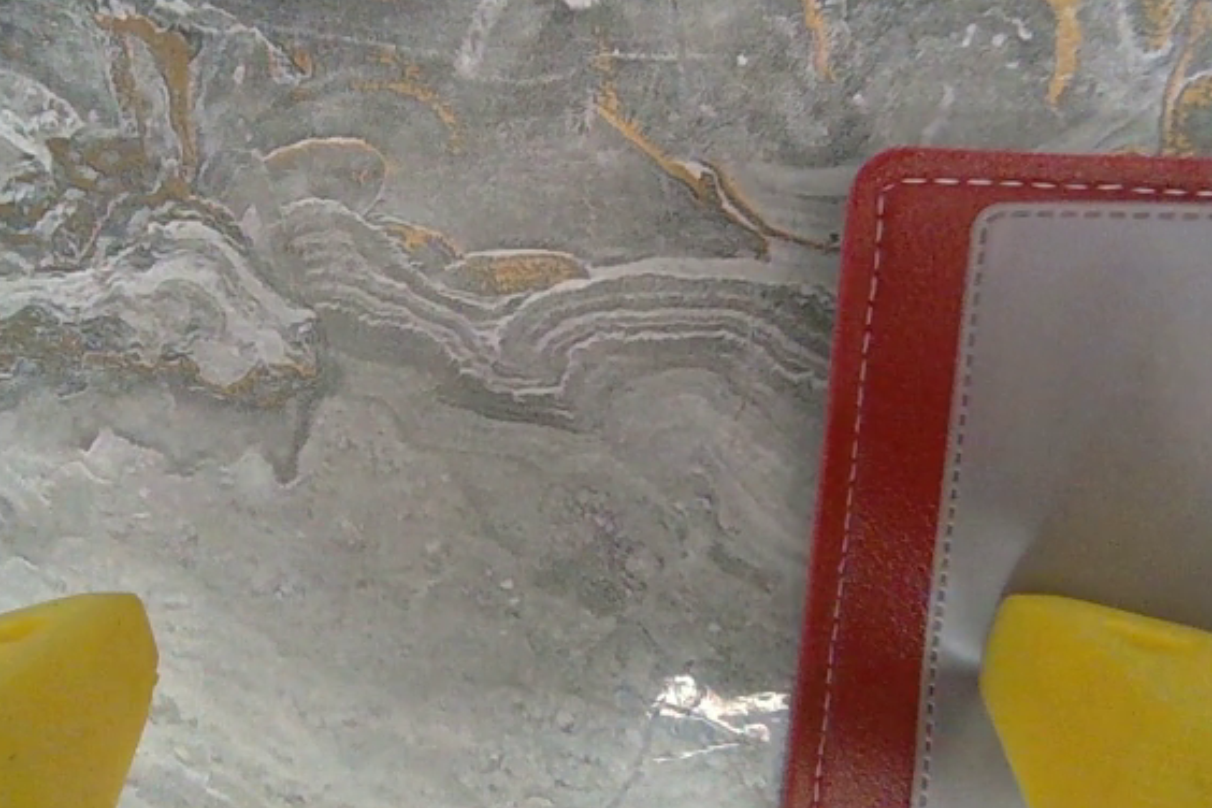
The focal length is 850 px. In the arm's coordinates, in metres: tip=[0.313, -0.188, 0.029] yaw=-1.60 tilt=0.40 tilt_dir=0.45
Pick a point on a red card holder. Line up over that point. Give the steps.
Red card holder: pixel (927, 207)
Going straight down, the gripper lands at: (591, 592)
Offset right in the picture ≈ 0.037 m
Offset up in the picture ≈ 0.048 m
Picture right, in the arm's axes = (cos(yaw), sin(yaw)) = (cos(-1.60), sin(-1.60)) = (-0.029, -1.000)
Picture up, in the arm's axes = (-sin(yaw), cos(yaw)) = (1.000, -0.029)
Move = offset right × picture right + offset up × picture up = 0.037 × (-0.029, -1.000) + 0.048 × (1.000, -0.029) = (0.047, -0.038) m
Target = tip + move = (0.313, -0.188) + (0.047, -0.038) = (0.360, -0.226) m
Distance to move = √(0.047² + (-0.038)²) = 0.060 m
Lined up already (within 0.02 m)? 0.060 ≥ 0.02, so no
